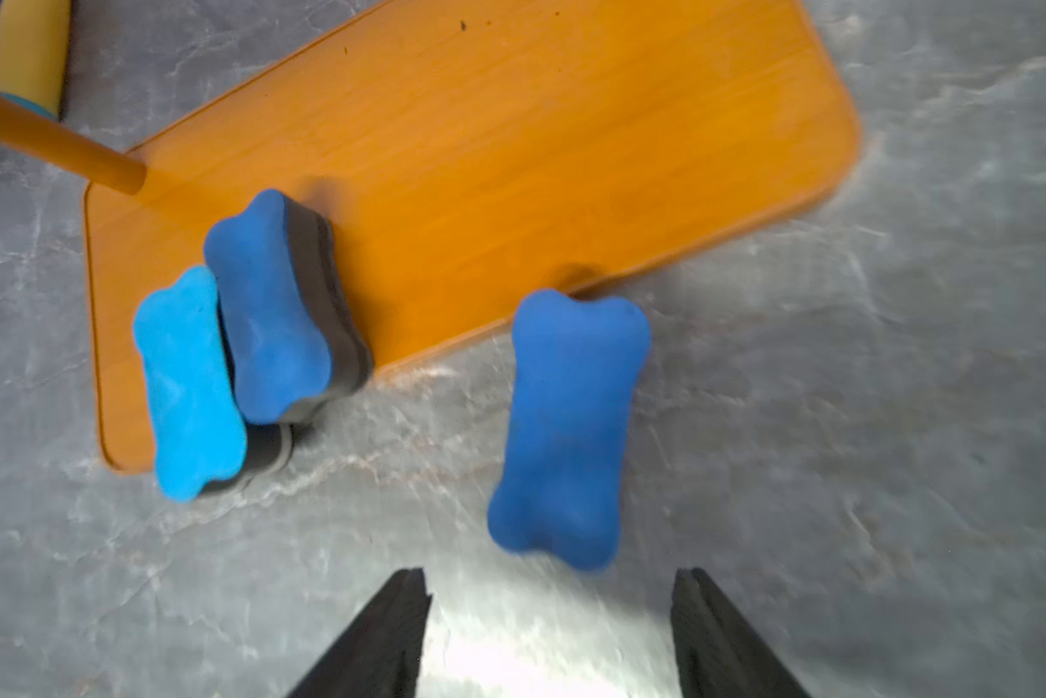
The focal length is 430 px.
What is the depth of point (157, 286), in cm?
18.5
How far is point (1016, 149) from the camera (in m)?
0.123
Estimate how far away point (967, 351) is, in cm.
11.9
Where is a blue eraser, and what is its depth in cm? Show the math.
Pixel: (582, 344)
Opposite edges: (510, 419), (626, 438)
Size in pixels = sqrt((626 - 510)^2 + (438 - 419)^2) = 118 px
True size ≈ 3.2 cm
Distance = focal length * true size / size in pixels = 430 * 3.2 / 118 = 11.7 cm
